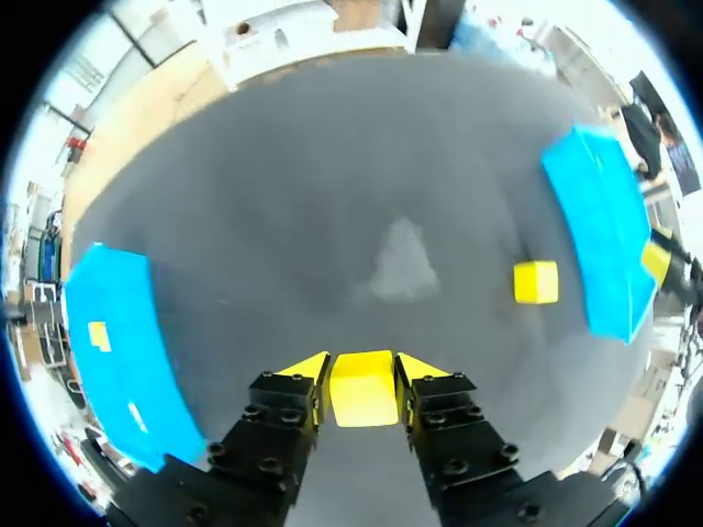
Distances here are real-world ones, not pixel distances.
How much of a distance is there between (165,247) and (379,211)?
212 mm

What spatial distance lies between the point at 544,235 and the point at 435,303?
0.145m

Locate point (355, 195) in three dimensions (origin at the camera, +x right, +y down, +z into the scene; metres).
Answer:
(-0.006, -0.058, 0.178)

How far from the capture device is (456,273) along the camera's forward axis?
0.581 ft

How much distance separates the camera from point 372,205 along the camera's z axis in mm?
178

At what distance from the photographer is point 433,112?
18.6cm

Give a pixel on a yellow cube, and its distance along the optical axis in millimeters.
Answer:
(363, 390), 93 millimeters

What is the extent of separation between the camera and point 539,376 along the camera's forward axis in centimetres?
17.3

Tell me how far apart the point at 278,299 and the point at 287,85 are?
0.734 feet

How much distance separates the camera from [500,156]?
187 mm

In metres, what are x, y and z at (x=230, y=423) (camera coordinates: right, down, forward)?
(-0.128, 0.150, 0.159)

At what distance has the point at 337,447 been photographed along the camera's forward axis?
6.39 inches

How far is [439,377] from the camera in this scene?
0.085 m

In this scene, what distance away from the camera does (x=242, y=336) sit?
0.167 meters

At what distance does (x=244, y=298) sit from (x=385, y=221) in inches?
5.07
